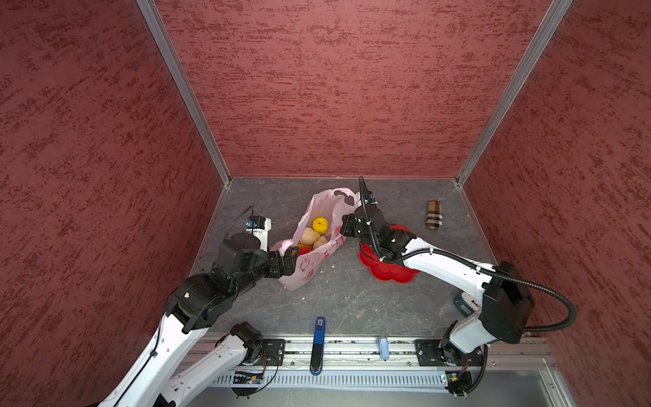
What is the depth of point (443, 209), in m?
1.098
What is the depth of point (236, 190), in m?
1.196
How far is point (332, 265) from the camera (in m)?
0.941
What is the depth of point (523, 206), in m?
0.871
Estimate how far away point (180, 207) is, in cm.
90.0
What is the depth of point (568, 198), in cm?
70.7
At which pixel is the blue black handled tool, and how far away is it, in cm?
(321, 322), 78.1 cm
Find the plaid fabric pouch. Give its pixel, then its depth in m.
(435, 216), 1.046 m
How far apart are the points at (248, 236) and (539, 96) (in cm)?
100.6
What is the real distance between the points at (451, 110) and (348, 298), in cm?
83.3
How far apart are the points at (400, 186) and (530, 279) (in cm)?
61.5
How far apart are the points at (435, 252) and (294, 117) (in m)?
0.758
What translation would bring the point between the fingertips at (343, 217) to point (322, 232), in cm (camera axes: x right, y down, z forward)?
-7.7, 7.0, 16.0
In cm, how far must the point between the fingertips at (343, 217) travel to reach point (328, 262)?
22.4
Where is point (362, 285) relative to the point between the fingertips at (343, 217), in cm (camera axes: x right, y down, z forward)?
7.3, 25.3, 6.7
